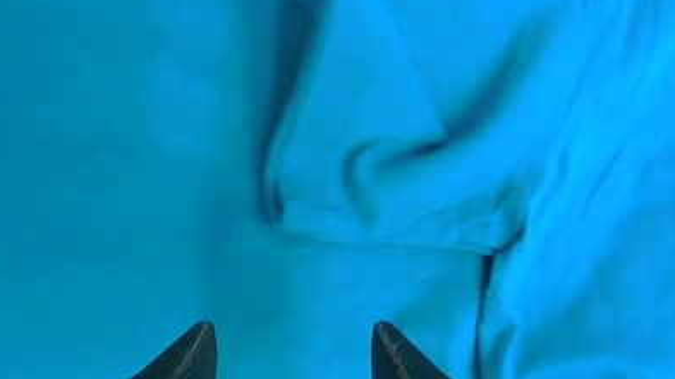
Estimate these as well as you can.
Q1. Tell me whether the teal t-shirt @ [97, 91] is left or right of the end effector.
A1. left

Q2. How far past the fingertips, in the pointing direction, is the teal t-shirt @ [97, 91], in inches?
A2. Still 3.0 in.

